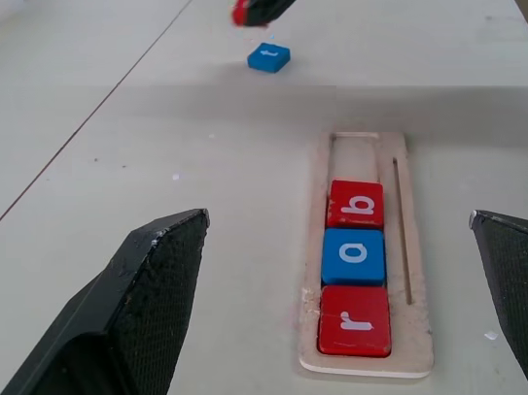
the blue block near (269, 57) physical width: 3.6 centimetres
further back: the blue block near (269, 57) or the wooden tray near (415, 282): the blue block
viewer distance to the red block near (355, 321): 17.2 centimetres
